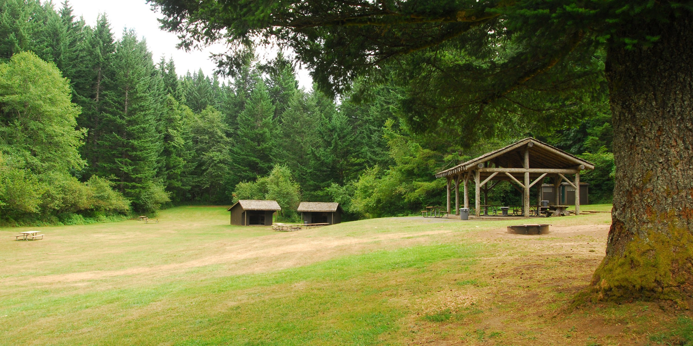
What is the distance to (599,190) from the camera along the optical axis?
31812 mm

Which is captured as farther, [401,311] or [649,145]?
[401,311]

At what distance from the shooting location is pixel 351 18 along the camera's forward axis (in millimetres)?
5559

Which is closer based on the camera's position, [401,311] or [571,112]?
[401,311]

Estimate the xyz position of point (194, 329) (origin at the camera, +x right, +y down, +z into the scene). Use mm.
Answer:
(-2561, 2634, 6566)

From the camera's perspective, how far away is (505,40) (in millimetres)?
6969

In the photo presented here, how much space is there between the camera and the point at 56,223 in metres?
35.8

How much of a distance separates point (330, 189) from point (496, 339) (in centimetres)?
4143

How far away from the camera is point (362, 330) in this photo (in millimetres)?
5438

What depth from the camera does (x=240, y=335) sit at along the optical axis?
5949 millimetres

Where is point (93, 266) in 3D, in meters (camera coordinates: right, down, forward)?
(-10.25, 3.82, 15.85)

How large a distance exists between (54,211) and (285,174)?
23.7 metres

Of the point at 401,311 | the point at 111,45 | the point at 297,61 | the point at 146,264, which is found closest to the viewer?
the point at 401,311

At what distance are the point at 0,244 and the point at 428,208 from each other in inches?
1038

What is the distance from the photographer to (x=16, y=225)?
32.3 m

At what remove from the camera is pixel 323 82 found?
7133 millimetres

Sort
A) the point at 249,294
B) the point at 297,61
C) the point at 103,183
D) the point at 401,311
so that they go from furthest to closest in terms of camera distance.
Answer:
the point at 103,183 → the point at 249,294 → the point at 297,61 → the point at 401,311

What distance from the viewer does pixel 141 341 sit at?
246 inches

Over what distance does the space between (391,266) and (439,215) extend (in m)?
14.5

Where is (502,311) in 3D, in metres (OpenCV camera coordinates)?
(2.05, 1.83, 5.14)

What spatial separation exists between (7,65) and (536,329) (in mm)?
45376

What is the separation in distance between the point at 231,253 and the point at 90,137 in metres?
42.7

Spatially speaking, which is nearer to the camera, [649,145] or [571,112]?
[649,145]
